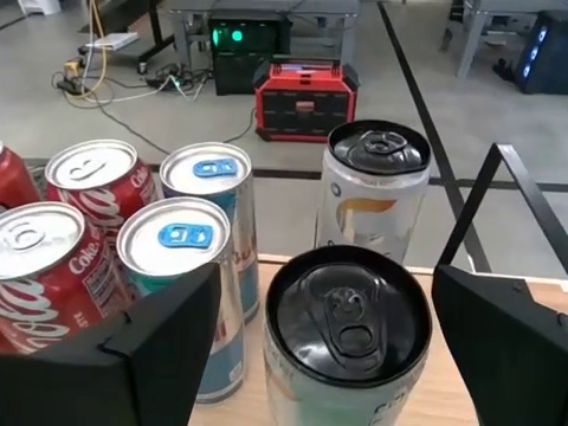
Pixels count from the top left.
Operator: which one closer to camera, pixel x=441, y=156 or pixel x=361, y=58? Tell me briefly.
Robot: Pixel x=441, y=156 is closest.
Operator: which one closer to camera, pixel x=388, y=354 or pixel x=167, y=180? Tell me briefly.
Robot: Pixel x=388, y=354 is closest.
Operator: which one closer to camera, pixel x=217, y=68 or pixel x=127, y=53? Tell me briefly.
Robot: Pixel x=217, y=68 is closest.
Operator: What depth would a depth sensor at the camera report for pixel x=32, y=238? Tell me briefly.
Robot: Maybe 19 cm.
Operator: how far away is pixel x=217, y=68 from pixel x=167, y=180
Tell me briefly.
Robot: Around 246 cm.
